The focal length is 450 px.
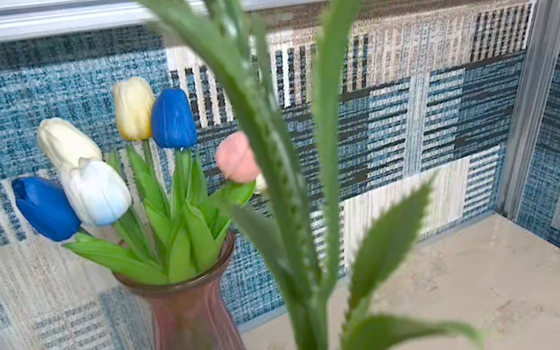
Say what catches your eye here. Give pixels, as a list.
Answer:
- orange flower stem [308, 307]

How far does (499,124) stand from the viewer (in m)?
0.745

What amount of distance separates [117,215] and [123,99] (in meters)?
0.092

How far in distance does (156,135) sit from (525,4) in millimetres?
594

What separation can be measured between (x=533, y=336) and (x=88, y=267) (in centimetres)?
54.0

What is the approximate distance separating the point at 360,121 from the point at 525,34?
1.035 feet

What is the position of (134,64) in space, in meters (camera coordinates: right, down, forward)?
(-0.136, -0.093, 0.456)

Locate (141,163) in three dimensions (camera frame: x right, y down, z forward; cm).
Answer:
(-11.5, -0.6, 39.3)

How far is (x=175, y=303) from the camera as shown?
353 mm

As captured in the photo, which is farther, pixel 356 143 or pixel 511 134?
pixel 511 134

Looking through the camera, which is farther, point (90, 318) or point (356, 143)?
point (356, 143)

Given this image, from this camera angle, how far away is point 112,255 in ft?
1.083

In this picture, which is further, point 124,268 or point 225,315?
point 225,315

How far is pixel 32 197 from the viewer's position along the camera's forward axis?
300 mm

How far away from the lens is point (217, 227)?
0.372 metres

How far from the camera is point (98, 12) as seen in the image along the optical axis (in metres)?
0.379

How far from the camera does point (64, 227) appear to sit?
31.0 centimetres

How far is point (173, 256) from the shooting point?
0.345 metres
